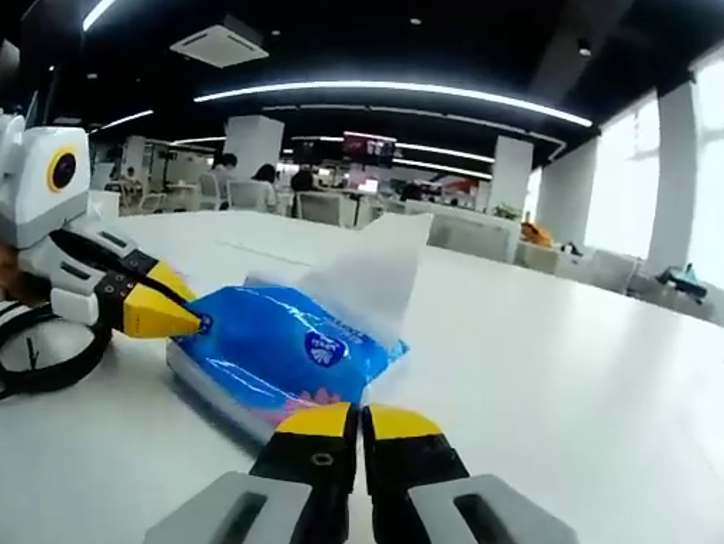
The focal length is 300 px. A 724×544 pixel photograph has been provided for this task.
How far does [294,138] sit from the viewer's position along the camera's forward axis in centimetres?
520.1

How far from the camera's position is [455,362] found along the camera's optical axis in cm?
26.0

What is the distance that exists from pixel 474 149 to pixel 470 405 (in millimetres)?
5560

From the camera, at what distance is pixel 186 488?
3.69 inches

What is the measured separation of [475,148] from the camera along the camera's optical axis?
191.99 inches

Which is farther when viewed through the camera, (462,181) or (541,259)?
(462,181)

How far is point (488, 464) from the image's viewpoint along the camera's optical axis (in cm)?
14.1

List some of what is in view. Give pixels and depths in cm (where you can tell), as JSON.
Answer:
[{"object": "coiled black cable", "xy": [27, 351]}, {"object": "table", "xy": [555, 407], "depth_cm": 19.6}]

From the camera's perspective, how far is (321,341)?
143 millimetres

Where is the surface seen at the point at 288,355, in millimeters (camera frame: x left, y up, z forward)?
(36, -41, 143)

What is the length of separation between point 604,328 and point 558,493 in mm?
443

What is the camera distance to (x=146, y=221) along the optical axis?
2.320 feet

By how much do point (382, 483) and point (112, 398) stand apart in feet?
0.56

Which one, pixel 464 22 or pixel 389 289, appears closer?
pixel 389 289

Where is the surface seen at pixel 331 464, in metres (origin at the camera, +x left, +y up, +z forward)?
(0.008, -0.051, 0.069)

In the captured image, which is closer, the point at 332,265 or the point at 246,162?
the point at 332,265

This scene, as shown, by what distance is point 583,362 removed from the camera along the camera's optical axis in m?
0.28

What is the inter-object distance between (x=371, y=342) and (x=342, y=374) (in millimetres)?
25
